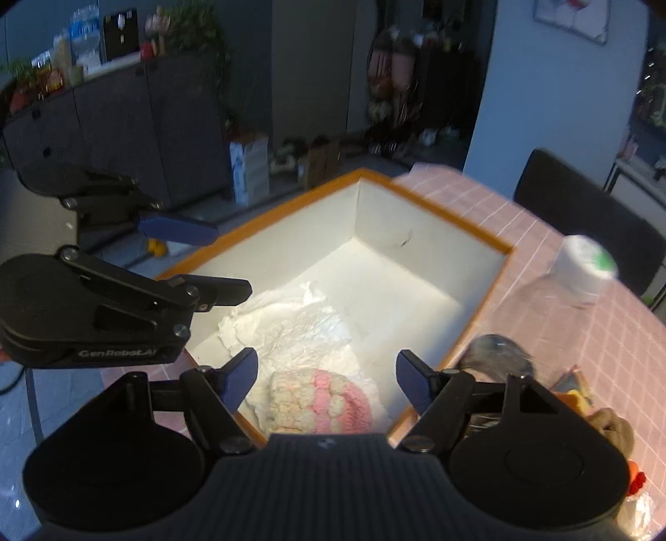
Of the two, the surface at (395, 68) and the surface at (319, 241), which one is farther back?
surface at (395, 68)
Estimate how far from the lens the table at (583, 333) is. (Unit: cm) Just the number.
35
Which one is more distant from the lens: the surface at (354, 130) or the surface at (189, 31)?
surface at (354, 130)
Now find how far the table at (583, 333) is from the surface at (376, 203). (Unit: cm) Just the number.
37
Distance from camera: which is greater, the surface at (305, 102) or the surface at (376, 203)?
surface at (305, 102)
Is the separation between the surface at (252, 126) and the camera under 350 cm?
Yes
